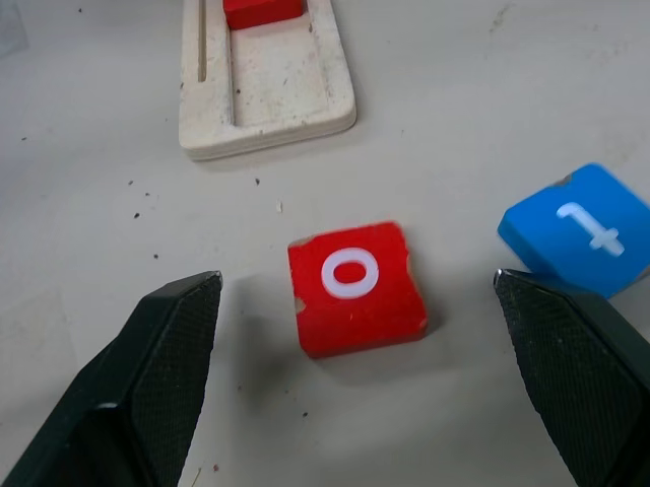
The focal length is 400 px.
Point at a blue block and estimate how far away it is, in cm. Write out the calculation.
Position in the image: (581, 230)
Opposite edges: (541, 190), (632, 281)
Span in the image = √((632 − 541)² + (281 − 190)²) = 129 px
Actual span ≈ 3.2 cm
Depth = focal length × actual span / span in the image = 400 × 3.2 / 129 = 9.9 cm
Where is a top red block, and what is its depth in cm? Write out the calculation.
Position in the image: (247, 15)
Opposite edges: (225, 14), (301, 14)
Span in the image = 301 − 225 = 76 px
Actual span ≈ 3.2 cm
Depth = focal length × actual span / span in the image = 400 × 3.2 / 76 = 16.8 cm
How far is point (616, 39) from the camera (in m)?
0.143
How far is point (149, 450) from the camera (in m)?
0.061
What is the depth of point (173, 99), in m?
0.164
